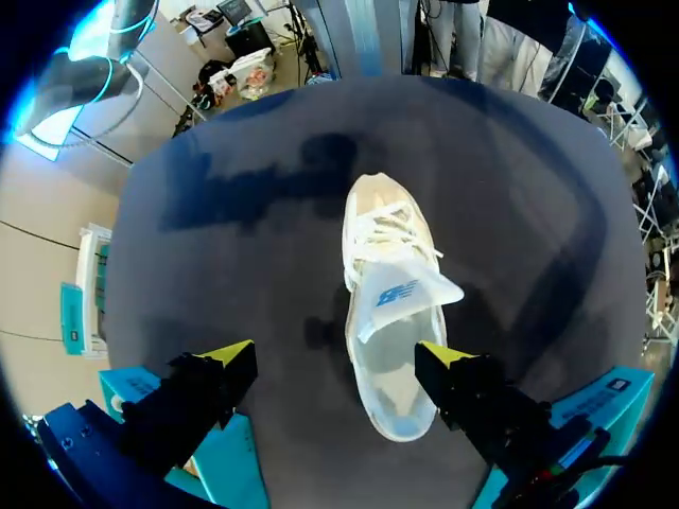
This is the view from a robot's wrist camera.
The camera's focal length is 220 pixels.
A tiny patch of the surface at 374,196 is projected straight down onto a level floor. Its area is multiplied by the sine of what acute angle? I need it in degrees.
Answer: About 74 degrees
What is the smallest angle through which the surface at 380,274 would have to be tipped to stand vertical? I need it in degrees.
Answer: About 27 degrees
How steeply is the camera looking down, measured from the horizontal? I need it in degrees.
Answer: About 74 degrees
